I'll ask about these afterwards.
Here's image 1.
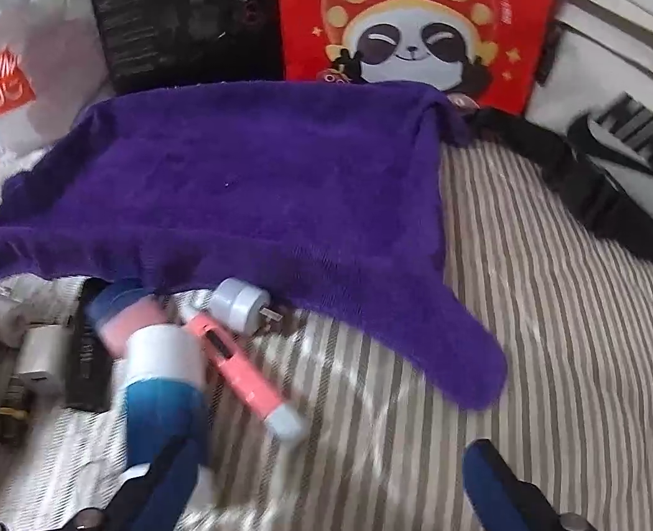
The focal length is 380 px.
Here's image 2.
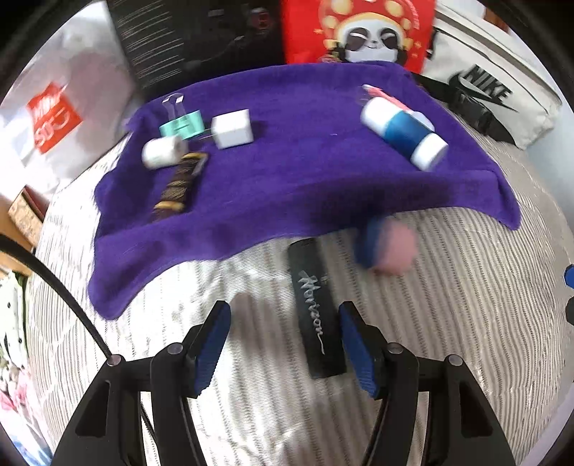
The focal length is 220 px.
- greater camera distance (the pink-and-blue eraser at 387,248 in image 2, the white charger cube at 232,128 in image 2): the white charger cube
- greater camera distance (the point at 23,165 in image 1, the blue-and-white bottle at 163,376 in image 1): the point at 23,165 in image 1
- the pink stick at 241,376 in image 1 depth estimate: 15.3 centimetres
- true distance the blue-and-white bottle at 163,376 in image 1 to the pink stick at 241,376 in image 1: 3.4 centimetres
